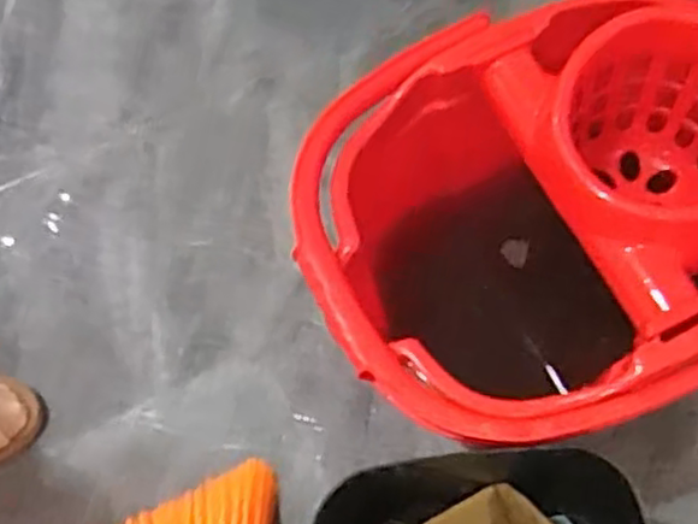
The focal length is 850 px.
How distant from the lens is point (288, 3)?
3.478ft

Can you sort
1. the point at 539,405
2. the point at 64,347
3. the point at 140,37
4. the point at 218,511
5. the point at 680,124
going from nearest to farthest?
the point at 539,405, the point at 680,124, the point at 218,511, the point at 64,347, the point at 140,37

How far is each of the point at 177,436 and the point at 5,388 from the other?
17.2 cm

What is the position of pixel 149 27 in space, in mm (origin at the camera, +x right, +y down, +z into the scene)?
(-234, -278, 1040)

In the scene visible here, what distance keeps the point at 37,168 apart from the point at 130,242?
145 mm

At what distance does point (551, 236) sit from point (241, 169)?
1.129 feet

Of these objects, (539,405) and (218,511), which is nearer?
(539,405)

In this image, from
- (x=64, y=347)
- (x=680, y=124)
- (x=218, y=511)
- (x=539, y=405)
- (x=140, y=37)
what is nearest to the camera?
(x=539, y=405)

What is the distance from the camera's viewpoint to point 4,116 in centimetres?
99.1

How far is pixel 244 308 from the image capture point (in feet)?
2.874

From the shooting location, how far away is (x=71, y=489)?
829mm

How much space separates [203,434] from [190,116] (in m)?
0.360

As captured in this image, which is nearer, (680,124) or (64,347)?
(680,124)

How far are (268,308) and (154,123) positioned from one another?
261 millimetres

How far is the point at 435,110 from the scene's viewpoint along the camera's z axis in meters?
0.681

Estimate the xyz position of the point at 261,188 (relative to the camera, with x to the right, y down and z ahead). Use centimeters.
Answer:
(-9.2, -7.8, 92.6)

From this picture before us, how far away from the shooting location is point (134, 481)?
0.828m

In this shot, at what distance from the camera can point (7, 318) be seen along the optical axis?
906mm

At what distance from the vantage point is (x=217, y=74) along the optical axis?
1.005 meters

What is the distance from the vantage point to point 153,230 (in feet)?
2.987

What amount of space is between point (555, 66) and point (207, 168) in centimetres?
42.7

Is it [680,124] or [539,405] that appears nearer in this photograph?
[539,405]

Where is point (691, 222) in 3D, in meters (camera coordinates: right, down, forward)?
(0.230, -0.027, 0.555)
